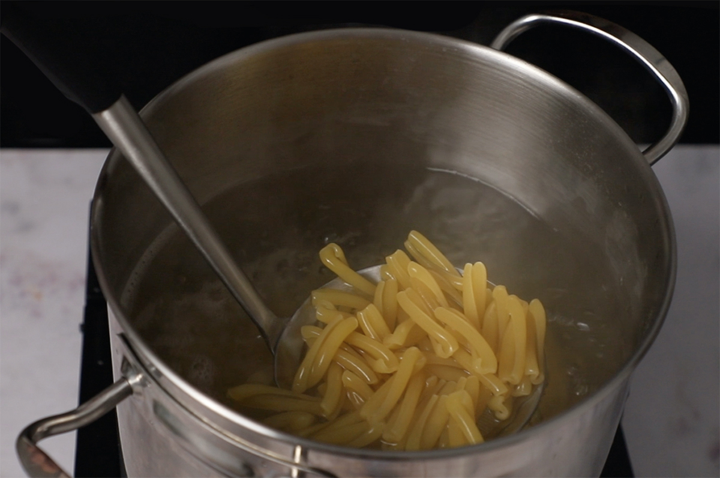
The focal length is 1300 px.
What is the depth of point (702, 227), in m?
0.779
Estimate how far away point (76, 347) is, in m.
0.715
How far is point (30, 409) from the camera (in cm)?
68.7
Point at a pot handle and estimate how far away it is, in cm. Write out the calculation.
Position in the image: (630, 47)
Opposite edges: (529, 14), (687, 111)
Span in the image = √((687 − 529)² + (111 − 14)²) = 185 px
Actual span ≈ 8.8 cm
Distance from the camera = focal length × actual span / span in the image = 1300 × 8.8 / 185 = 61.8 cm
